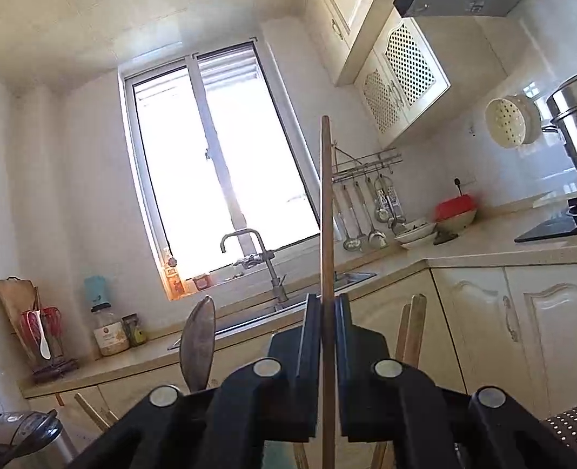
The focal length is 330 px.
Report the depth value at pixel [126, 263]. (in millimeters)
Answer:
Around 1568 mm.
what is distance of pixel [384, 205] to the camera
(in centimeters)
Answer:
Around 171 cm.
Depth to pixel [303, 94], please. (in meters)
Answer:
Around 1.75 m.
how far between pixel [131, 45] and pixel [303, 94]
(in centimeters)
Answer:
Around 108 cm.
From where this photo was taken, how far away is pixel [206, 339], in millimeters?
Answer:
Around 166 mm.
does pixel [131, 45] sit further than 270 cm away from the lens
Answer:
No.
